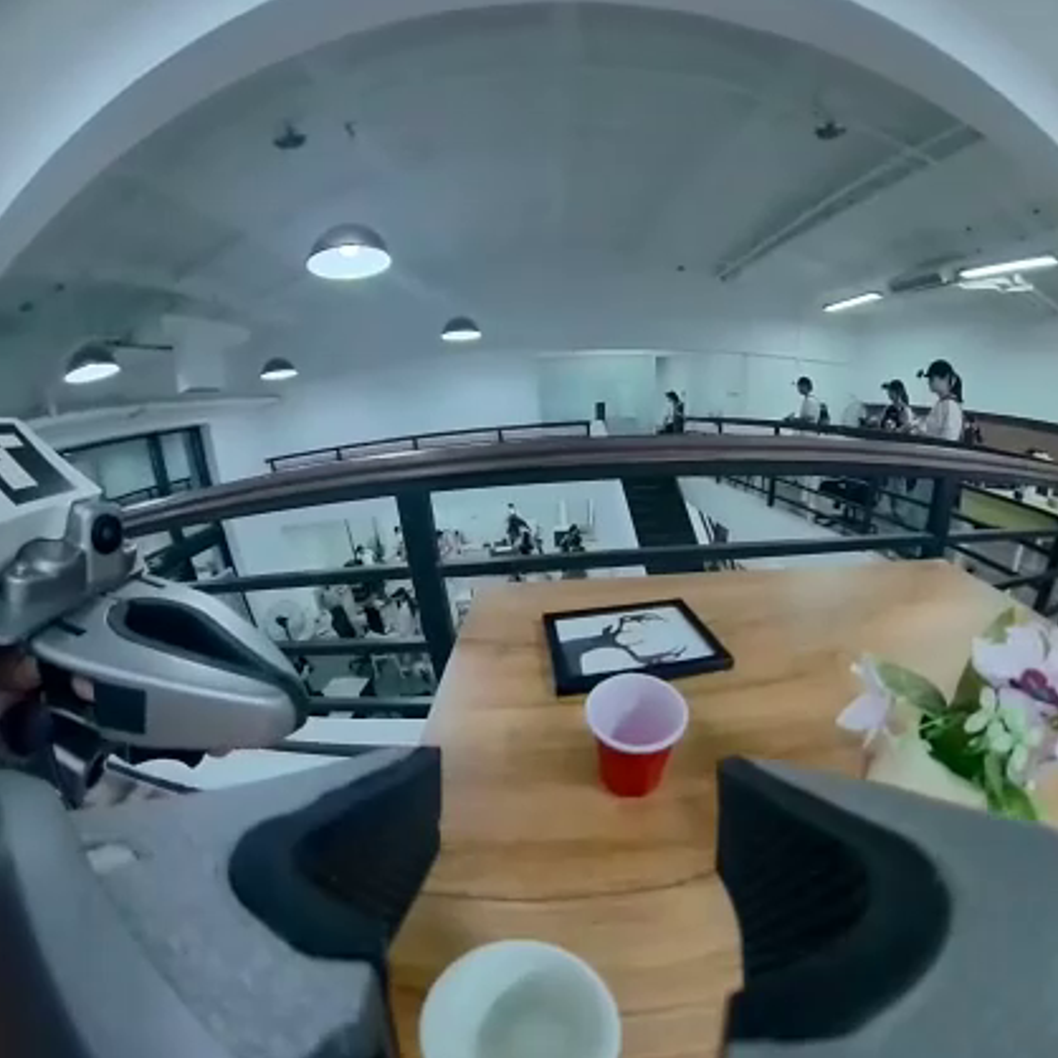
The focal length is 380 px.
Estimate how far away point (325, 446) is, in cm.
540.4
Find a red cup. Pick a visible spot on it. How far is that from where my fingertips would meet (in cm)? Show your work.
Where the fingertips would meet: at (548, 747), depth ≈ 10.7 cm
Red cup: at (639, 715), depth ≈ 29.8 cm
Ahead = object depth - fingertip depth = 29.8 - 10.7 = 19.1 cm
Right of the fingertips ≈ 6.2 cm
Down from the fingertips ≈ 6.8 cm
Straight-line distance = √(ahead² + right² + down²) = √(19.1² + 6.2² + 6.8²) = 21.2 cm
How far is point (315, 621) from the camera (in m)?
5.14
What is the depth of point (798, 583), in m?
0.60
